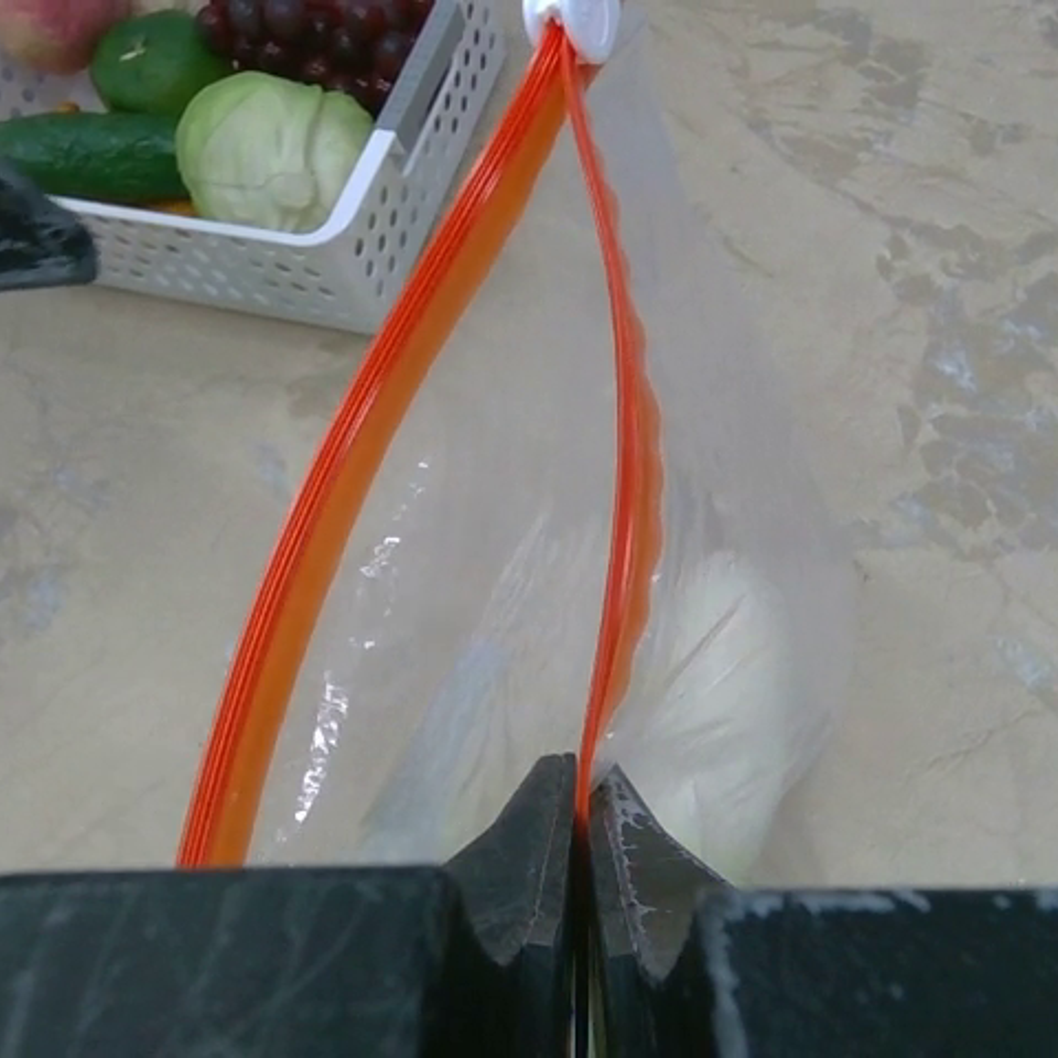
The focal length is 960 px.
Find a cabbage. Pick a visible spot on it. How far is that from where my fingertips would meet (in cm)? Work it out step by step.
Where the fingertips would meet: at (579, 777), depth ≈ 14.6 cm
Cabbage: at (270, 133), depth ≈ 40.9 cm
Forward = object depth − fingertip depth = 40.9 − 14.6 = 26.3 cm
Right of the fingertips ≈ -13.7 cm
Down from the fingertips ≈ -21.1 cm
Straight-line distance = √(forward² + right² + down²) = √(26.3² + (-13.7)² + (-21.1)²) = 36.4 cm
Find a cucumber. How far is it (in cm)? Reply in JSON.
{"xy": [87, 155], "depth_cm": 47.7}
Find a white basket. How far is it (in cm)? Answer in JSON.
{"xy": [320, 276], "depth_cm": 42.2}
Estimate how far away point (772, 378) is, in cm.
42.9
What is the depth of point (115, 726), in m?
0.42
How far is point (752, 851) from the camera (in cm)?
34.6
